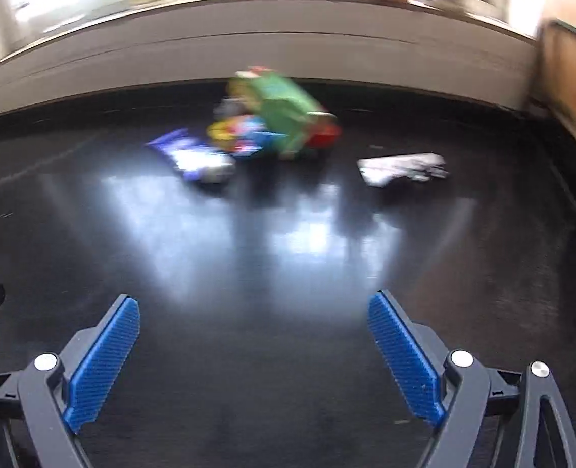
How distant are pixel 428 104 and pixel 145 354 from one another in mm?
472

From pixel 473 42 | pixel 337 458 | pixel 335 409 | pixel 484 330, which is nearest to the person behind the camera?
pixel 337 458

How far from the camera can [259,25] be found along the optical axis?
0.363m

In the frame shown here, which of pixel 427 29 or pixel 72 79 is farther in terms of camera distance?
pixel 72 79

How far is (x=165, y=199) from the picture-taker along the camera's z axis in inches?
11.96

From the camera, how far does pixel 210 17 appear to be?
355 millimetres

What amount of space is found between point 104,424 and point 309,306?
0.175 meters

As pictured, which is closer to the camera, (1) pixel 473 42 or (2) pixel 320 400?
(2) pixel 320 400

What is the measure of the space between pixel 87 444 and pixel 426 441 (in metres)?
0.227

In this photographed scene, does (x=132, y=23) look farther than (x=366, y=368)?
Yes

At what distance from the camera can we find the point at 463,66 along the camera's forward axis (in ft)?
1.185

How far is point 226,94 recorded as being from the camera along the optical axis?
0.434 m

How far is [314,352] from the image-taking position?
0.666 feet

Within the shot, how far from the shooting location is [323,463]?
0.499 ft

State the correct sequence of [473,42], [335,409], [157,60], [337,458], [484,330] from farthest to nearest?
[157,60] → [473,42] → [484,330] → [335,409] → [337,458]

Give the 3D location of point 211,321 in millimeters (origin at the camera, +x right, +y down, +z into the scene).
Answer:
(-55, 65, 218)

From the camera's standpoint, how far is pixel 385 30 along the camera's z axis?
346 mm

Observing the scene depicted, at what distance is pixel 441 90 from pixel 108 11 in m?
0.591

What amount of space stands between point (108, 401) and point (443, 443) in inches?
8.33

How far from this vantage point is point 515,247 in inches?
10.16

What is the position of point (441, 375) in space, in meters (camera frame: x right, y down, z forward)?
(0.043, 0.039, 0.072)

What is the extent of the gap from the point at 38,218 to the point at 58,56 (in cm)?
35.5

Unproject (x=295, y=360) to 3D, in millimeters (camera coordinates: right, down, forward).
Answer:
(6, 86, 199)
